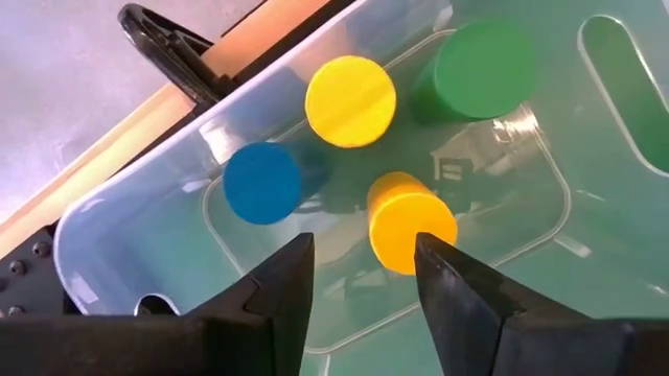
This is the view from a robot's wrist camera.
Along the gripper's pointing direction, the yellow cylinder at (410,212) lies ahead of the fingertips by 7 millimeters.
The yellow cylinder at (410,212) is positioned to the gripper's right.
